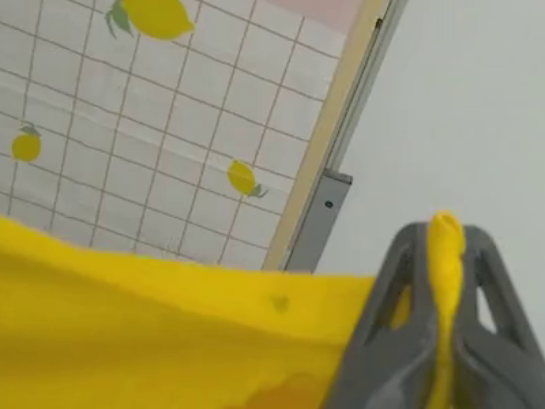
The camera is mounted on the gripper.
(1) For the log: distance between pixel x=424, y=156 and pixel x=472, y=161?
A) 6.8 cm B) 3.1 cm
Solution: A
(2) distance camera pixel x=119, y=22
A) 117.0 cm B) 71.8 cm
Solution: B
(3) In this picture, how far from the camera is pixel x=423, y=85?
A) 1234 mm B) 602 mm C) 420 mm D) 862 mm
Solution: D
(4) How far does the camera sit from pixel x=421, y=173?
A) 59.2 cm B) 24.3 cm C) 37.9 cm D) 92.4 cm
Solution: D
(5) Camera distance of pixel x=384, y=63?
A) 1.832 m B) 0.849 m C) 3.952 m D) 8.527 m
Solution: B
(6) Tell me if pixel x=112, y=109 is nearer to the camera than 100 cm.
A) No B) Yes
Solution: B
